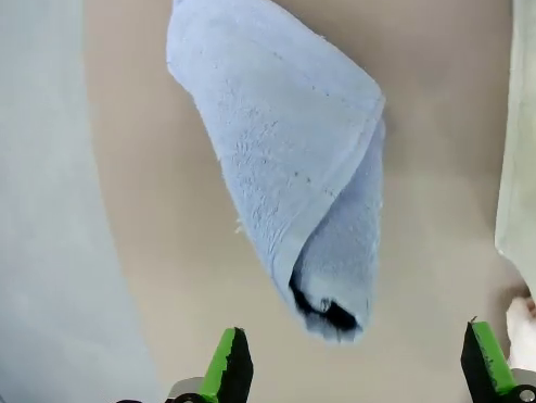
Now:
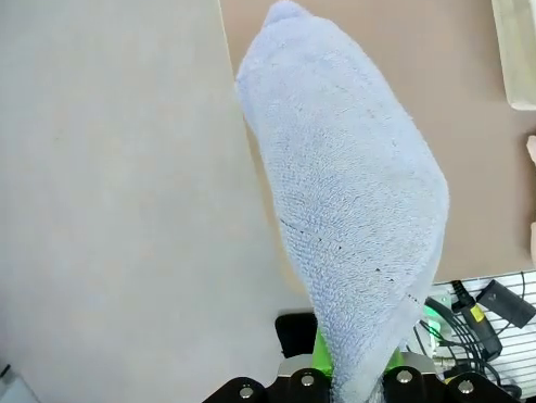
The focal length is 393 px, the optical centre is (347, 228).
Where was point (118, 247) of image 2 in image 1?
[60, 233]
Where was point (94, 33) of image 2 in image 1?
out of view
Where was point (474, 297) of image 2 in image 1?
out of view
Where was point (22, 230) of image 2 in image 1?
out of view
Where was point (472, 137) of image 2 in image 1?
[427, 284]
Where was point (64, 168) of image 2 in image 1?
[15, 141]
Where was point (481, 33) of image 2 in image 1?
[479, 129]
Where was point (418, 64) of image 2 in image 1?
hidden
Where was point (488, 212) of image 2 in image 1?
[431, 373]
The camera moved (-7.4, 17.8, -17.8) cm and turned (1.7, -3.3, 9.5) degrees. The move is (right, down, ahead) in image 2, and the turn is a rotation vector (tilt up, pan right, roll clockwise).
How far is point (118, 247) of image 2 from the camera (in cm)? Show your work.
In image 1: (60, 233)
Lens distortion: too large to triangulate
Depth ~ 167.4 cm
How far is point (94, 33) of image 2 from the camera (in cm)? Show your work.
In image 1: out of view, so can't triangulate
Depth ~ 125.1 cm
